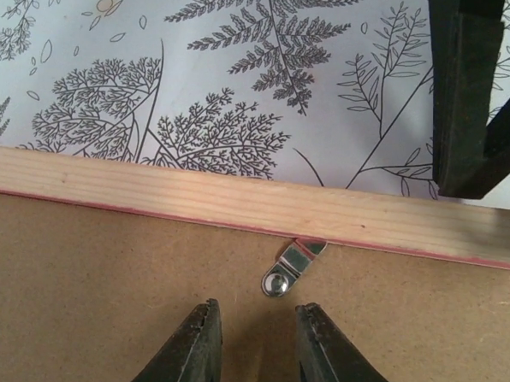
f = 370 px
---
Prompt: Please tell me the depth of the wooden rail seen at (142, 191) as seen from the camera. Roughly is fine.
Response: about 11 centimetres

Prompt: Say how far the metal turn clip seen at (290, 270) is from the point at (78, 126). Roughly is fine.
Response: about 10 centimetres

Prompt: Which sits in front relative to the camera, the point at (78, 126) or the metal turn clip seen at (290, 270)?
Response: the metal turn clip seen at (290, 270)

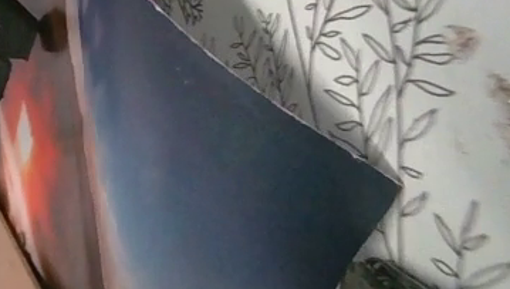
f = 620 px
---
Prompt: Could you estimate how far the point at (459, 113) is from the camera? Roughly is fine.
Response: about 9 centimetres

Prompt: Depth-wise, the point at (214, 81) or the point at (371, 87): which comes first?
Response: the point at (371, 87)

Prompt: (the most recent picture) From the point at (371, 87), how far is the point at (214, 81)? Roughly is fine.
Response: about 4 centimetres

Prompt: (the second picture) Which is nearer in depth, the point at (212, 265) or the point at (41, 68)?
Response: the point at (212, 265)

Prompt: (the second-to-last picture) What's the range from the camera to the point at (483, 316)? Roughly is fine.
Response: about 10 centimetres

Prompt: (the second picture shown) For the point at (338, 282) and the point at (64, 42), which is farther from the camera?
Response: the point at (64, 42)

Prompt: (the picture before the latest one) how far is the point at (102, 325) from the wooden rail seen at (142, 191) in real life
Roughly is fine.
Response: about 4 centimetres

